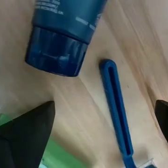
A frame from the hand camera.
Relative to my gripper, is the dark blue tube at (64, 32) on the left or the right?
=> left
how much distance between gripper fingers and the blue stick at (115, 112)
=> 0.9 cm
